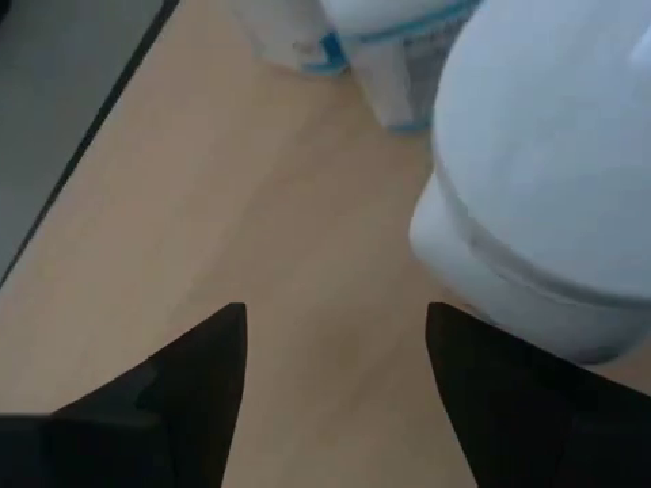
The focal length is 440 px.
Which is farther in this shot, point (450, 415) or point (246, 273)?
point (246, 273)

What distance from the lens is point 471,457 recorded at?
0.087 m

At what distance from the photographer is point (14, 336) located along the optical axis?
0.535ft

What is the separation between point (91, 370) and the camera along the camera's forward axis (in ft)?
0.492

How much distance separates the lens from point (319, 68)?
0.136 metres

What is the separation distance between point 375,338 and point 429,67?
0.071 m

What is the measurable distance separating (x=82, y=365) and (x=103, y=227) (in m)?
0.051

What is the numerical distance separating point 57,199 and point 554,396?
179 millimetres

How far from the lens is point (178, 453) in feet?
0.204

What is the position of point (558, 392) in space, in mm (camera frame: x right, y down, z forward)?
(33, 21, 65)

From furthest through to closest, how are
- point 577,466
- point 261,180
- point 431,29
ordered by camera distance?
point 261,180 > point 431,29 > point 577,466

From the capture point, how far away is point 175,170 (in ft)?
0.499

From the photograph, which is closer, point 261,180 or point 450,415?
point 450,415

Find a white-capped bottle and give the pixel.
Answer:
[579,163]

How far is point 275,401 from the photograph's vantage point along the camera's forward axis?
129mm

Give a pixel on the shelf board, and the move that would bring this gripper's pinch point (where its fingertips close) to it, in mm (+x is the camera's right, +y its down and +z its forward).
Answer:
(201, 204), offset (-45, -34, 37)

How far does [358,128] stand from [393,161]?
16mm

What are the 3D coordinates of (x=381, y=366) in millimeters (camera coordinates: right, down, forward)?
(15, 34, 122)

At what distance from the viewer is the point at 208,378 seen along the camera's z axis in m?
0.074
